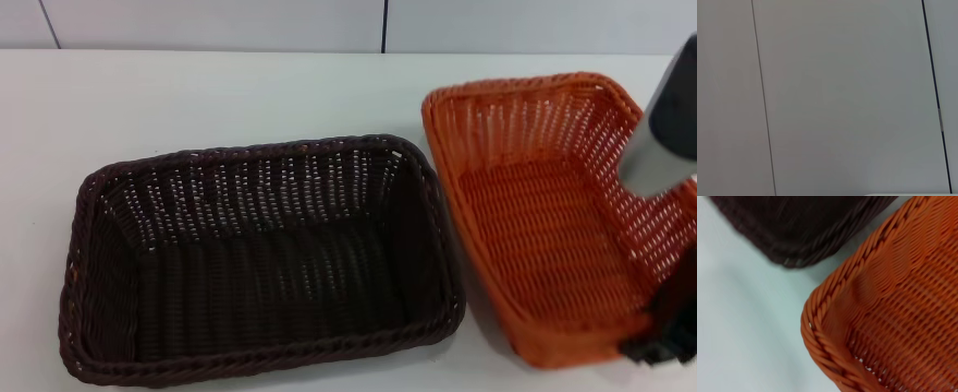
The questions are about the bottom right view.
Between the orange basket at <893, 318> and the brown basket at <807, 224>, the distance is 5 inches.
Between point <875, 330> and the brown basket at <807, 224>, the one more in the foreground is point <875, 330>.
The depth of point <797, 216> is 11 inches.
Measured from the camera, the closer of the orange basket at <893, 318> and point <779, 319> is the orange basket at <893, 318>.
In this image, the depth of point <757, 221> is roughly 7 inches.
